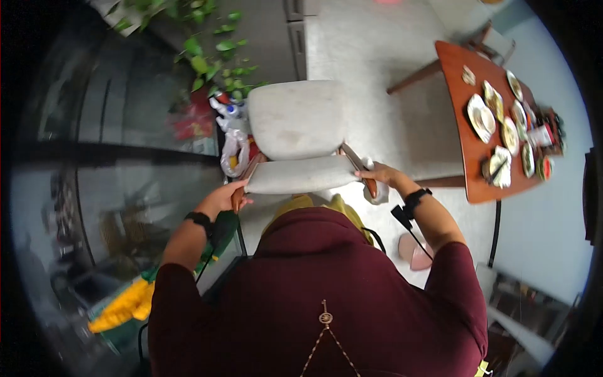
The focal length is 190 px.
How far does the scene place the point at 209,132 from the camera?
48.07 inches

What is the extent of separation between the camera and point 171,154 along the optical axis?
0.901 meters

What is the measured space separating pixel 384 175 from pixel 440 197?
1.364 meters

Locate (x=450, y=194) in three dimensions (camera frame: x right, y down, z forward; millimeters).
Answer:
(1306, -17, 1363)

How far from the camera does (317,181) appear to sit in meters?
0.587

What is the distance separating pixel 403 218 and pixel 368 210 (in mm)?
924

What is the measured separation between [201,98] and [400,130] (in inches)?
57.30

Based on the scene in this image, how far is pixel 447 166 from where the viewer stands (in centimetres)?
126.6

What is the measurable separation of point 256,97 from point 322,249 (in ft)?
2.668

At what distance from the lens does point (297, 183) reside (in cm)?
58.6

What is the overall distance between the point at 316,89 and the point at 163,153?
0.923 metres

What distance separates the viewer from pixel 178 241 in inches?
12.26

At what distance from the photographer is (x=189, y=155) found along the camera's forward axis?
3.173 feet

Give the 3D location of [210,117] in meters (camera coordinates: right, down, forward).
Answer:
(-0.662, -0.557, 1.158)

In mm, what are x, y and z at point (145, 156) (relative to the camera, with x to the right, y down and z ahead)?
(-1038, -260, 915)

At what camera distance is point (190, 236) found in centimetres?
33.3

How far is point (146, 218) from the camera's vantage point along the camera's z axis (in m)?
1.179
